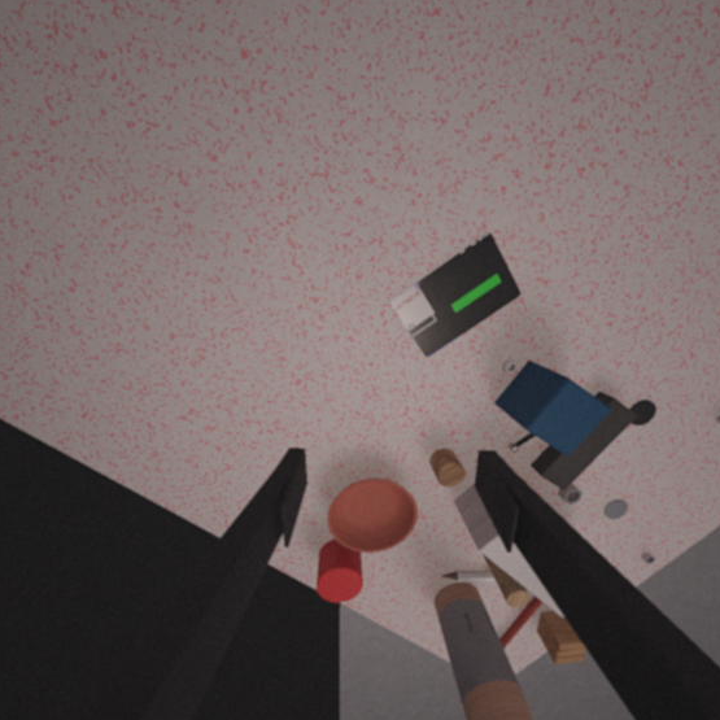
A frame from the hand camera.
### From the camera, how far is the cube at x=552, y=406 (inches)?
Looks like 7.7 in.

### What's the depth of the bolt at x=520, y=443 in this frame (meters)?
About 0.249 m.

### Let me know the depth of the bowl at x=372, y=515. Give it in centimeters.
The camera is 26.2 cm from the bowl at x=372, y=515.

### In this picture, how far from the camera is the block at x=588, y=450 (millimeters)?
I'd say 244 mm.

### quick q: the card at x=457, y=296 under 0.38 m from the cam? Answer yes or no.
yes

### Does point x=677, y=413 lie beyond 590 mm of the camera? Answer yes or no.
no

